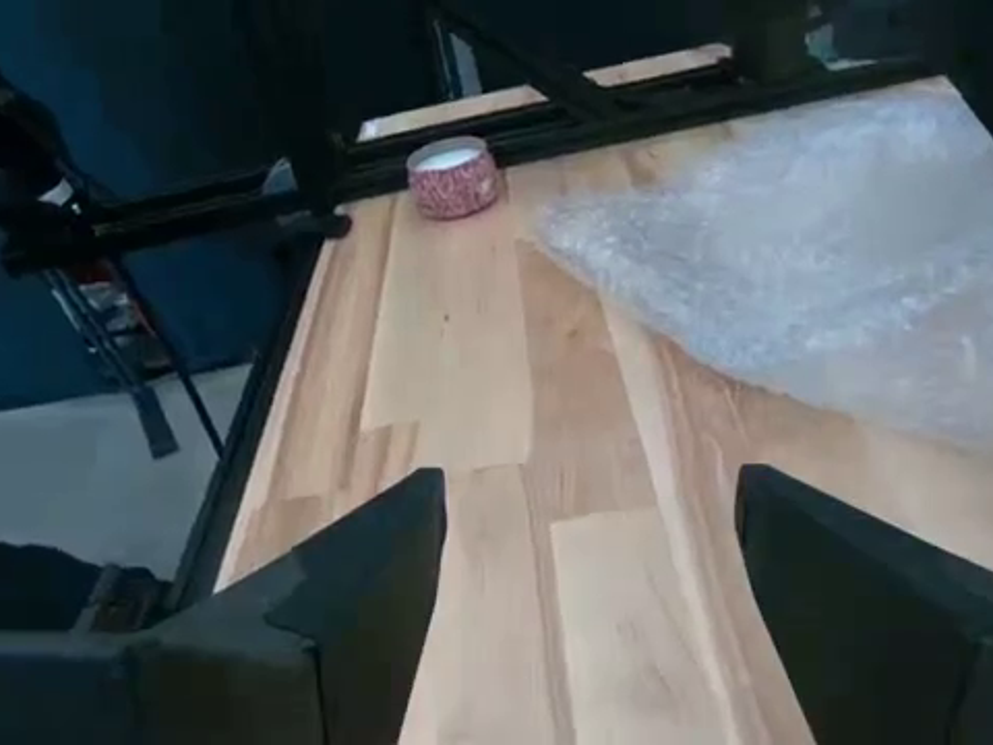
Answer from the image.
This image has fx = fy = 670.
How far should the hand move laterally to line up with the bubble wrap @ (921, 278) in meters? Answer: right: 0.188 m
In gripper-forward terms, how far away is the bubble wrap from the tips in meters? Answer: 0.234 m
